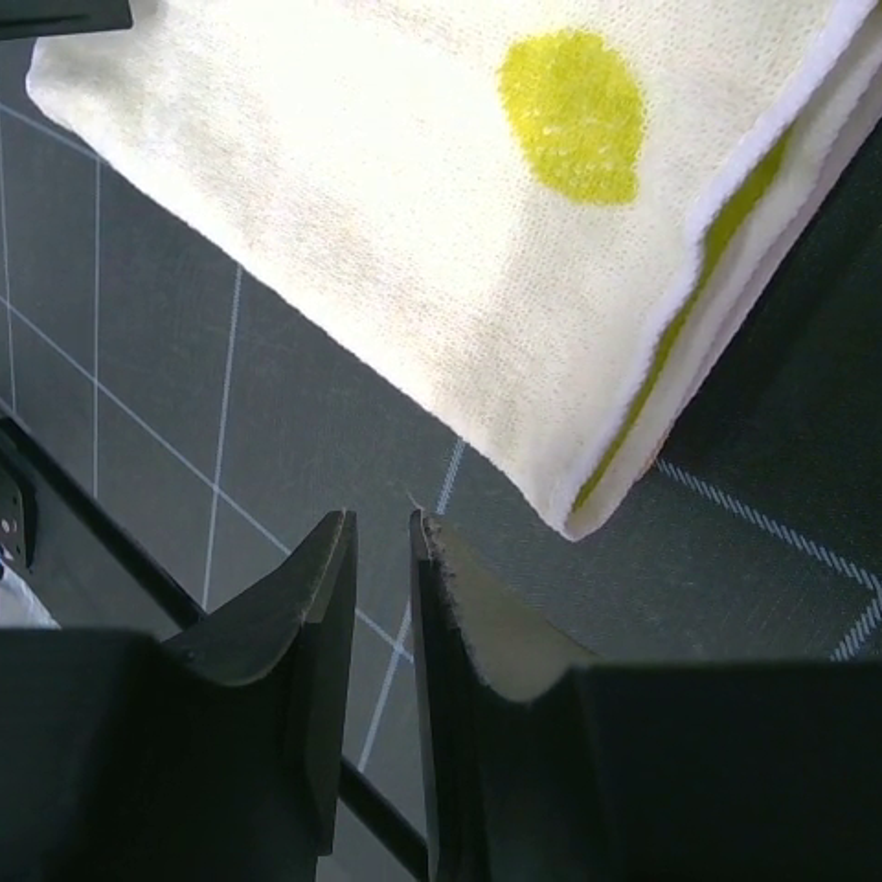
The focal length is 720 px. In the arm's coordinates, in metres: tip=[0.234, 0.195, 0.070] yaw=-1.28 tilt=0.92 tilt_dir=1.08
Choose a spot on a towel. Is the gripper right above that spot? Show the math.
Towel: pixel (535, 203)
Spot straight below the gripper: (501, 477)
Error right in the picture ≈ 0.008 m
Error up in the picture ≈ 0.065 m
Picture right, in the arm's axes = (cos(yaw), sin(yaw)) = (cos(-1.28), sin(-1.28)) = (0.287, -0.958)
Picture up, in the arm's axes = (-sin(yaw), cos(yaw)) = (0.958, 0.287)
Move = error right * picture right + error up * picture up = 0.008 * (0.287, -0.958) + 0.065 * (0.958, 0.287) = (0.065, 0.011) m
Target = tip + move = (0.234, 0.195) + (0.065, 0.011) = (0.299, 0.206) m
Distance to move = sqrt(0.065^2 + 0.011^2) = 0.066 m
Lined up (within 0.02 m)? 0.066 >= 0.02, so no
